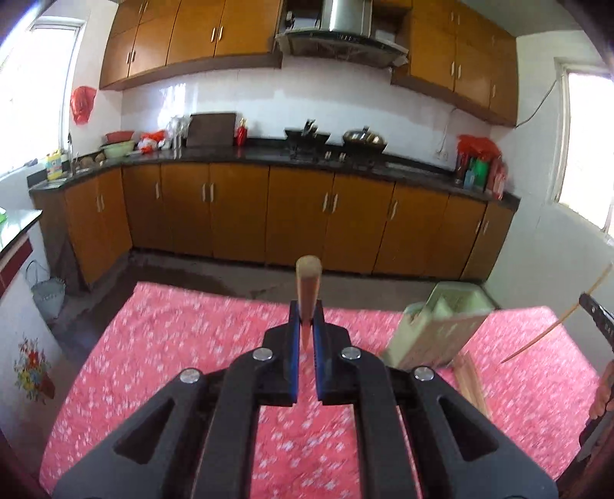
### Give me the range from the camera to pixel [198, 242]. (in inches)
about 61.3 in

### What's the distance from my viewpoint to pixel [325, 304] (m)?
about 1.402 m

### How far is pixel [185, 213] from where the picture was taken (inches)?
about 57.0 in

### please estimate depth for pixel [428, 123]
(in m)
about 1.612 m

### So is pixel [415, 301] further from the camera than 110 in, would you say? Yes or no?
no

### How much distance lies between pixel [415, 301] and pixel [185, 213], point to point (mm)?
about 1695 mm

